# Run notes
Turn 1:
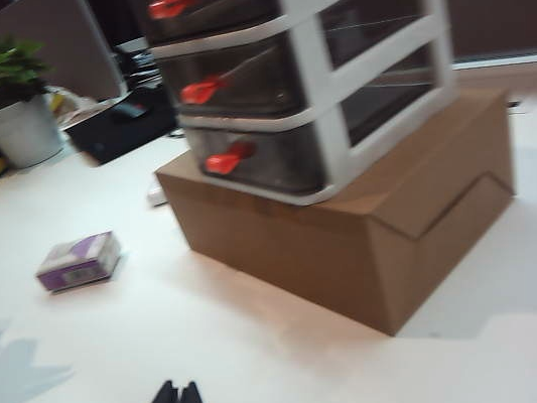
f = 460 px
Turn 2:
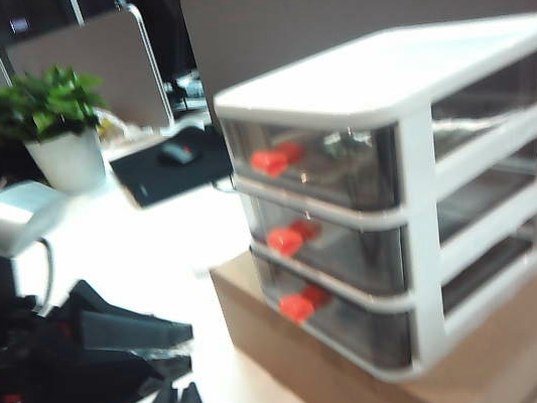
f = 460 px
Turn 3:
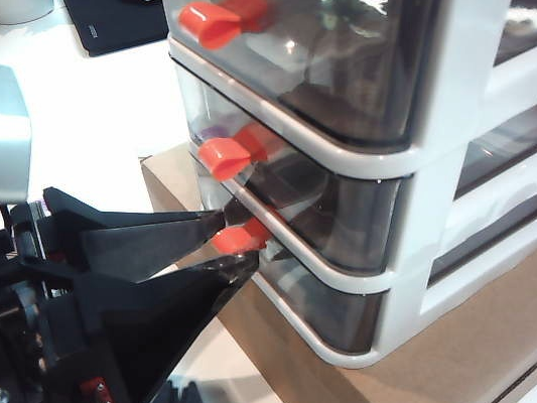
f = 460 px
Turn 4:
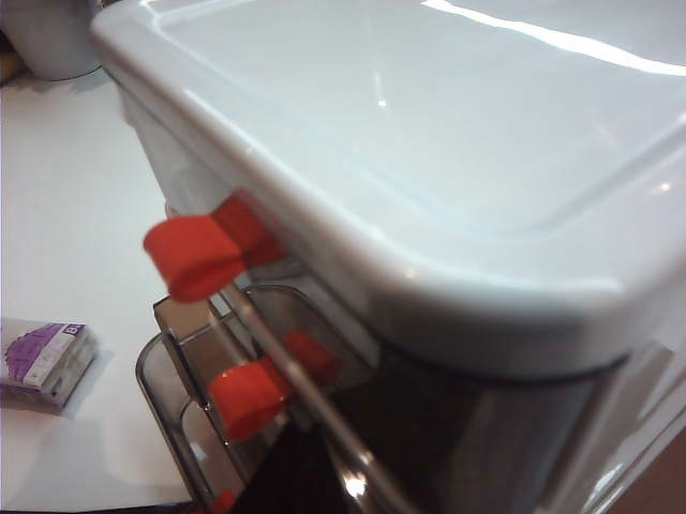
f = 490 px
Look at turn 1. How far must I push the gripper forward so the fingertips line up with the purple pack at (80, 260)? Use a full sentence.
Only counting the approach direction, the purple pack at (80, 260) is forward of the fingertip plane by 0.310 m.

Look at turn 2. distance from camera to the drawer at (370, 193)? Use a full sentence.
The picture puts the drawer at (370, 193) at a depth of 0.217 m.

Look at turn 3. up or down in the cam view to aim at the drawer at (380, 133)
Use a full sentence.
To point right at the drawer at (380, 133), the image-frame shift for the gripper is up.

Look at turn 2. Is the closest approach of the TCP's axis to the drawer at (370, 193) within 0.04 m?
No.

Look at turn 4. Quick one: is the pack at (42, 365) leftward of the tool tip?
Yes.

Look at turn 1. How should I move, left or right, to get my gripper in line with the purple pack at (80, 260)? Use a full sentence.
The purple pack at (80, 260) lies to the gripper's left.

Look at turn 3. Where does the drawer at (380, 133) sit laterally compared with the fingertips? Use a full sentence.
Taken left-right from the claw, the drawer at (380, 133) is located 0.049 m right.

